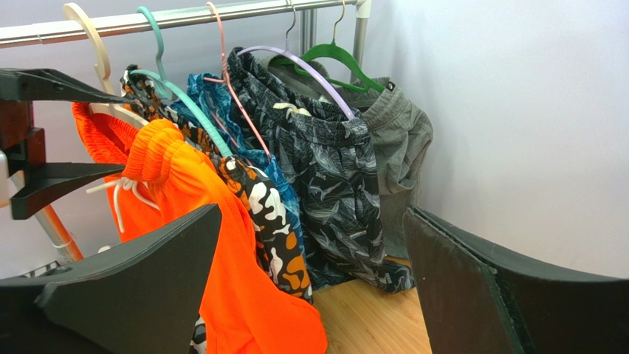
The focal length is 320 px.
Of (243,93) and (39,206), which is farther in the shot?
(243,93)

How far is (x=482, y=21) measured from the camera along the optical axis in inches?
19.93

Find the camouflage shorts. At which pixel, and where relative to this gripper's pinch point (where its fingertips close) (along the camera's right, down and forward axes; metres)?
(270, 217), offset (-0.045, 0.031, 0.215)

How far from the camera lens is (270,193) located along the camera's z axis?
0.364 m

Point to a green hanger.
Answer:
[342, 55]

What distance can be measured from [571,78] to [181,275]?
55.4 centimetres

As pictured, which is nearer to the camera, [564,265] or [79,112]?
[79,112]

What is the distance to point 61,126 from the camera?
25.42 inches

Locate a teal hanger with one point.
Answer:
(158, 44)

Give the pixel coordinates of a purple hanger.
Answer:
(297, 60)

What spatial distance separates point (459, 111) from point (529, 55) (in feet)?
0.480

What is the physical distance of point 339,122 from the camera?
466 mm

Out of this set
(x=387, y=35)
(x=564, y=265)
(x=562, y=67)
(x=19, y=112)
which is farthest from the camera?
(x=387, y=35)

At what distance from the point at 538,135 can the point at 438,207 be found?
27.0 centimetres

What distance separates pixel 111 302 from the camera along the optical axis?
0.234 feet

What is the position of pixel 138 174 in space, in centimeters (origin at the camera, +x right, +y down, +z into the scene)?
(-19.1, 0.0, 35.1)

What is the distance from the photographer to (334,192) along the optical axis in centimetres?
54.4

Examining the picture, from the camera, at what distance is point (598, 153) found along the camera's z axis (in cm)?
44.7

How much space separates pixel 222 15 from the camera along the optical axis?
417mm

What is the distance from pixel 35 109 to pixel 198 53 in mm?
334

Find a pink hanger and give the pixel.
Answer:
(224, 67)

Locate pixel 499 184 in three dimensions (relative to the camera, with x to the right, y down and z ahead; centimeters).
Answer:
(34.9, 1.7, 58.4)

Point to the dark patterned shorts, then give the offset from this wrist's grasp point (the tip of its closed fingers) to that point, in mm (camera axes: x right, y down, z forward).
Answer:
(336,177), offset (43, -13, 374)
